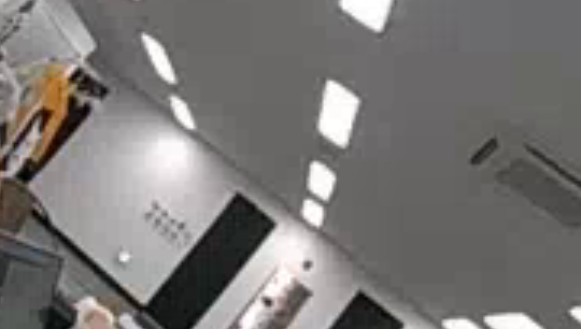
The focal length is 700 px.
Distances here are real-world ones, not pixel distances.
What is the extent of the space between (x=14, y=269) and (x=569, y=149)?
3269 mm

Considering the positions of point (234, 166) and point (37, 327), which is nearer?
point (37, 327)

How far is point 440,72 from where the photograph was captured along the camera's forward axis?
401.0 centimetres

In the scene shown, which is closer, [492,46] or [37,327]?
[37,327]

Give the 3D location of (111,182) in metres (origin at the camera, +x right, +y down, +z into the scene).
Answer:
(-2.222, 0.219, 8.452)

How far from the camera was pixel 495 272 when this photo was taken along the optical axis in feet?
21.063

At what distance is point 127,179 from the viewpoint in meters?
8.510

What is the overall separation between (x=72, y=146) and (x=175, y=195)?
141.5 centimetres

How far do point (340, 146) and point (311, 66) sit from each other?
125.4 cm

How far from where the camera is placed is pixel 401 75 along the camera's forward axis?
170.92 inches

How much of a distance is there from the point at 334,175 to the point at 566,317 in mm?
2280

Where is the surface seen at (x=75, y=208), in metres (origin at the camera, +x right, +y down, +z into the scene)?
(-2.632, 0.537, 8.318)

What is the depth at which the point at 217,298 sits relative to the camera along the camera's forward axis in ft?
29.078

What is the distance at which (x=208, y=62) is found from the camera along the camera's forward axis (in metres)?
6.558

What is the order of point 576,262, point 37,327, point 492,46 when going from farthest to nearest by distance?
point 576,262, point 492,46, point 37,327

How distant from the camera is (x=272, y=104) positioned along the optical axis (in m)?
6.410

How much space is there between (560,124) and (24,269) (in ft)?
10.080

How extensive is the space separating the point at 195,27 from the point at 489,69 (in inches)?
117.74

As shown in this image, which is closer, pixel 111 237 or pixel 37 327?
pixel 37 327

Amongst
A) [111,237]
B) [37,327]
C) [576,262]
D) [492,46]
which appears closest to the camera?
[37,327]

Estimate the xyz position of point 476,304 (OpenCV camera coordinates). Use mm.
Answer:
(1858, 1438, 7762)

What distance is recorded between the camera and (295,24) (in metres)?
4.668

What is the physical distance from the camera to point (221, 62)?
20.755 ft
